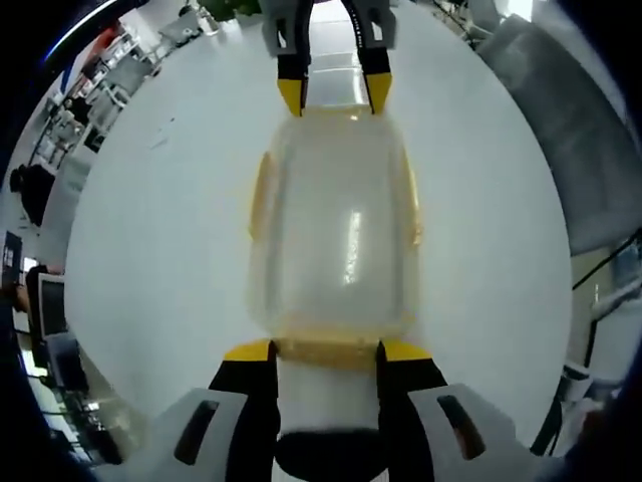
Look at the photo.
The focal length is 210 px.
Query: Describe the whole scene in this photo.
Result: A clear plastic container with yellow latches on its sides sits on a white table, with black and yellow gripper fingers at its near and far ends. The view is a wide fisheye one, with a grey chair to the right. Desks, equipment and people in what looks like an office or lab are on the left.
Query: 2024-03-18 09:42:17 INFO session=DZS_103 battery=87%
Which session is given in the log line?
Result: DZS_103
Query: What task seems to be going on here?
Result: Grippers seem to be handling a lidded plastic container, perhaps to open or close its latches.
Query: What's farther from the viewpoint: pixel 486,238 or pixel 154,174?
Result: Pixel 154,174 sits farther back.
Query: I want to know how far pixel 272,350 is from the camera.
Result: The camera is 3.6 in from pixel 272,350.
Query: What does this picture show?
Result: It shows a fisheye view of a translucent container with yellow latches on a white table, between yellow-tipped gripper fingers.
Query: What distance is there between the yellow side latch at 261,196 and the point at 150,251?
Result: Roughly 6.5 in.
